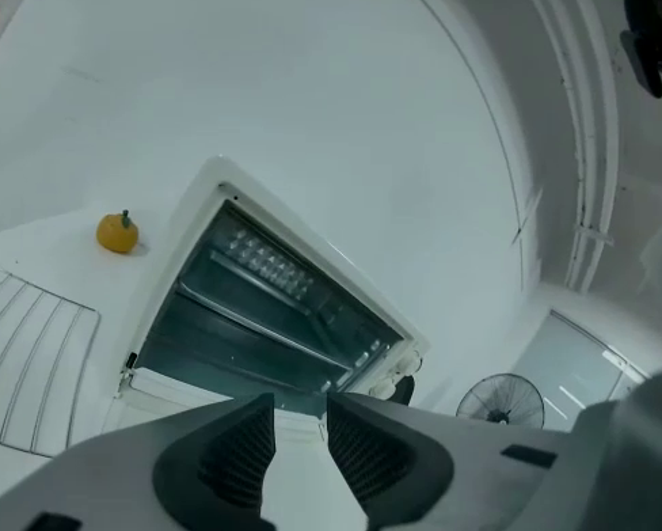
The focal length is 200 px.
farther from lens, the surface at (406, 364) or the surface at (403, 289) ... The surface at (403, 289).
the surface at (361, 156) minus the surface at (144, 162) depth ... 24.8cm.
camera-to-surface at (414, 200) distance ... 75.3cm.
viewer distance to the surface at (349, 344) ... 37.9cm.
